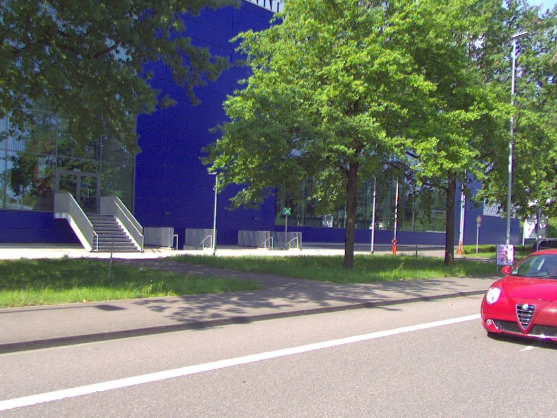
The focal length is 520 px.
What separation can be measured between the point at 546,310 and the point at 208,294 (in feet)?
21.7

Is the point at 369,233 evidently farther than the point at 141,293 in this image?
Yes

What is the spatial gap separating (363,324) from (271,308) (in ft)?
6.24

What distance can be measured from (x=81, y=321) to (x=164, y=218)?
24.7 m

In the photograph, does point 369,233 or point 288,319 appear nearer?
point 288,319

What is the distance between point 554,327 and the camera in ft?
26.2

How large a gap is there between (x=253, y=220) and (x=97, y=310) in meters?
29.1

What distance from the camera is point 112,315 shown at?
27.4 feet

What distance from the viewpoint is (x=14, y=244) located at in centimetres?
2521

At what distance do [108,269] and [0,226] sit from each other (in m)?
11.6

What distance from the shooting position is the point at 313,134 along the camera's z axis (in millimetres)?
18729

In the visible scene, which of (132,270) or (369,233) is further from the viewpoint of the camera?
(369,233)

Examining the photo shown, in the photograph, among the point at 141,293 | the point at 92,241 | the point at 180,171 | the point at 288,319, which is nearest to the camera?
the point at 288,319

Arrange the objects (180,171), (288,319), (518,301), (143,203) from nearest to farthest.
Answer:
(518,301)
(288,319)
(143,203)
(180,171)

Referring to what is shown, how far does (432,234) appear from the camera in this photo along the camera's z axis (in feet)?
235

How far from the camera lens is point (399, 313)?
1090 centimetres

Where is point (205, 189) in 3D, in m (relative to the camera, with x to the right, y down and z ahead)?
(-4.98, -1.27, 34.48)

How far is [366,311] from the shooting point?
11.2 meters

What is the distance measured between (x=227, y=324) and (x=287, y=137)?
11076 millimetres

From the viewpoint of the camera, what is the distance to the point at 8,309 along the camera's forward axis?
8.31 metres

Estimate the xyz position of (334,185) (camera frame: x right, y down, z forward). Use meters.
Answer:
(2.83, -1.14, 27.56)

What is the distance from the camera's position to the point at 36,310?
848 centimetres

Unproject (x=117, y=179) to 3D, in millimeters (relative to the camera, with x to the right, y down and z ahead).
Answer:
(-13235, -2360, 41121)
